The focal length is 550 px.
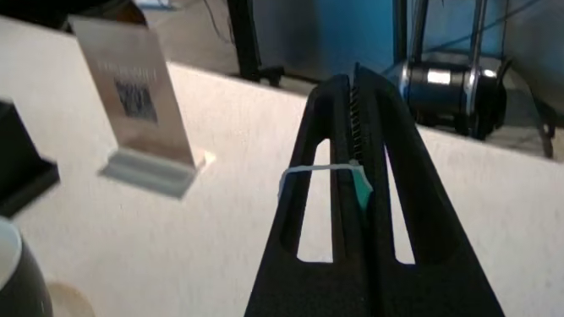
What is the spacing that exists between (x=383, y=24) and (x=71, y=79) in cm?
119.6

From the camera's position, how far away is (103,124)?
2.067 feet

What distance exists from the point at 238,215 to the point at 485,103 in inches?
41.36

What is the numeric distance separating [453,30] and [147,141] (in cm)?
109.8

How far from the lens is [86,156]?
0.59m

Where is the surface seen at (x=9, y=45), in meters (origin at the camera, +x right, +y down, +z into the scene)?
(-0.406, -0.171, 0.826)

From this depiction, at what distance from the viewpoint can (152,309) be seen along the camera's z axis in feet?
1.42

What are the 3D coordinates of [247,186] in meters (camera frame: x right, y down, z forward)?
(-0.031, 0.025, 0.519)

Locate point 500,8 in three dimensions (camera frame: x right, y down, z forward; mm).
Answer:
(589, -402, 1413)

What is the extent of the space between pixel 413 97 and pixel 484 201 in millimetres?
829

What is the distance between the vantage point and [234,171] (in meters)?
0.54

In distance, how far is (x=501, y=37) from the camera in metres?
1.50

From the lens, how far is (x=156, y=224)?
19.77 inches

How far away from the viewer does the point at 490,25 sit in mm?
1477

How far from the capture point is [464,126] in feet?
4.08

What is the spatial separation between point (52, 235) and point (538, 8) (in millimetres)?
1341

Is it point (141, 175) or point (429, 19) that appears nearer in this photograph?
point (141, 175)

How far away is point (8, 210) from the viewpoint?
0.53 metres

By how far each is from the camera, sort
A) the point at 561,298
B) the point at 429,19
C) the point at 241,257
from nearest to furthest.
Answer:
1. the point at 561,298
2. the point at 241,257
3. the point at 429,19

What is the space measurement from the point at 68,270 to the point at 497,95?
121.6 cm

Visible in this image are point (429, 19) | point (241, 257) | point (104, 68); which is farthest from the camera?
point (429, 19)

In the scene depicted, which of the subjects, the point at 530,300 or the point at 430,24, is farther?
the point at 430,24

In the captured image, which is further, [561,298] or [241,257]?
[241,257]
